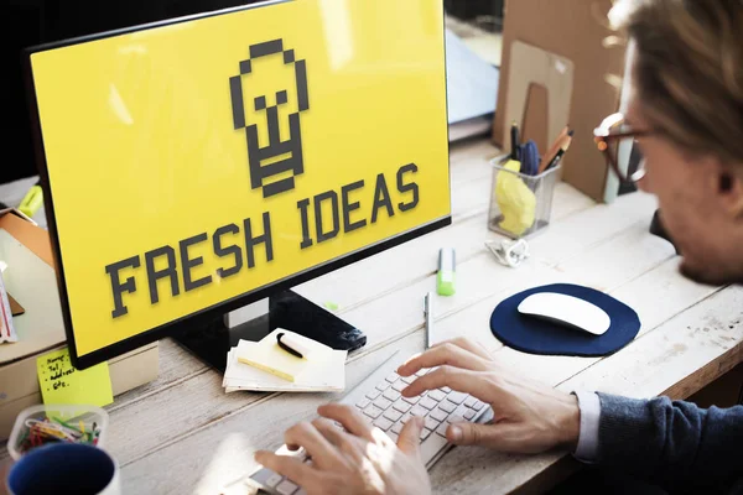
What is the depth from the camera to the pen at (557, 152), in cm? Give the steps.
Edges: (571, 129), (539, 173)
Physical size across the view ≈ 9.3 cm
Apparent size = sqrt((571 - 539)^2 + (173 - 129)^2) = 54 px
Focal length ≈ 850 px
Depth = focal length * physical size / apparent size = 850 * 9.3 / 54 = 146.4 cm
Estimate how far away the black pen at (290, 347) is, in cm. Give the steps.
Edges: (279, 332), (302, 358)
Physical size across the view ≈ 4.6 cm
Apparent size = sqrt((302 - 279)^2 + (358 - 332)^2) = 35 px
Depth = focal length * physical size / apparent size = 850 * 4.6 / 35 = 111.7 cm
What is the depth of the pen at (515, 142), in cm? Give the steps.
Edges: (515, 124), (515, 159)
Physical size across the view ≈ 6.2 cm
Apparent size = 159 - 124 = 35 px
Depth = focal length * physical size / apparent size = 850 * 6.2 / 35 = 150.6 cm
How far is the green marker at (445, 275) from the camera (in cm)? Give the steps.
Edges: (446, 247), (445, 296)
Physical size across the view ≈ 7.8 cm
Apparent size = sqrt((446 - 445)^2 + (296 - 247)^2) = 49 px
Depth = focal length * physical size / apparent size = 850 * 7.8 / 49 = 135.3 cm
